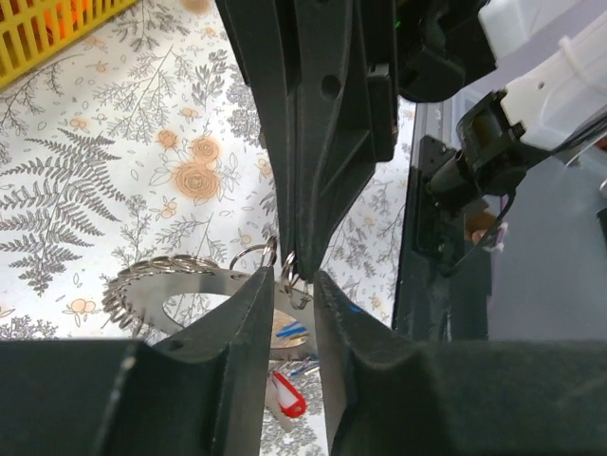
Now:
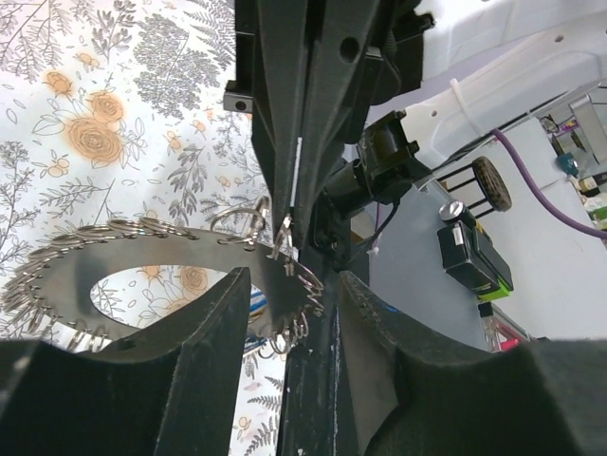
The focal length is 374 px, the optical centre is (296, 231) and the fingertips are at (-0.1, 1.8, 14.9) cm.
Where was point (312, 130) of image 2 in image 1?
[304, 172]
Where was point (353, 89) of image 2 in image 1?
[363, 114]
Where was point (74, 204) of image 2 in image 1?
[181, 239]
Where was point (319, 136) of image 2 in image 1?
[311, 176]
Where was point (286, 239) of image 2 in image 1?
[289, 274]
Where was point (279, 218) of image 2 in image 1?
[284, 256]
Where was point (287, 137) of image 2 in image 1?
[284, 181]
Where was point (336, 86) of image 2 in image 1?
[322, 126]
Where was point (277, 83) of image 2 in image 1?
[272, 132]
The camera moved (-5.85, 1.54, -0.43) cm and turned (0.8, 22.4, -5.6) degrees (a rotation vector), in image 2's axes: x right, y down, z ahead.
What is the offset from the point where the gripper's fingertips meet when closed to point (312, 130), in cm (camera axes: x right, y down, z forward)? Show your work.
In image 1: (304, 172)
Lens distortion: small
Corrected for the turn = (304, 172) rotated by (-0.8, -22.4, 5.6) degrees = (158, 167)
Disparity in x = 158 - 312 = -154 px
Pixels from centre = 158 - 296 = -138 px
Depth = (focal length × move right - pixels from centre × move ahead) / disparity = (374 × (-5.85) - (-138) × (-0.43)) / (-154) = (-2187.9 - 59.34) / (-154) = -2247.24 / (-154) = 14.6 cm
Right of the camera = (x - centre x) × depth / focal length = (312 - 296) × 14.6 / 374 = 0.6 cm
Down from the camera = (y - centre y) × depth / focal length = (130 - 231) × 14.6 / 374 = -3.9 cm
From the fingertips = (right, down, depth) - fingertips = (0.6, -3.9, 14.6) - (-0.1, 1.8, 14.9) = (0.7, -5.7, -0.3) cm
If I closed now, would that point be between the fingertips? no
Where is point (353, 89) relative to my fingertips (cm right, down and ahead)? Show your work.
In image 1: (363, 114)
Lens distortion: small
Corrected for the turn = (363, 114) rotated by (-0.8, -22.4, 5.6) degrees = (226, 119)
Disparity in x = 226 - 353 = -127 px
Pixels from centre = 226 - 296 = -70 px
Depth = (focal length × move right - pixels from centre × move ahead) / disparity = (374 × (-5.85) - (-70) × (-0.43)) / (-127) = (-2187.9 - 30.1) / (-127) = -2218 / (-127) = 17.5 cm
Right of the camera = (x - centre x) × depth / focal length = (353 - 296) × 17.5 / 374 = 2.7 cm
Down from the camera = (y - centre y) × depth / focal length = (89 - 231) × 17.5 / 374 = -6.6 cm
From the fingertips = (right, down, depth) - fingertips = (2.7, -6.6, 17.5) - (-0.1, 1.8, 14.9) = (2.8, -8.4, 2.6) cm
If I closed now, would that point be between the fingertips? no
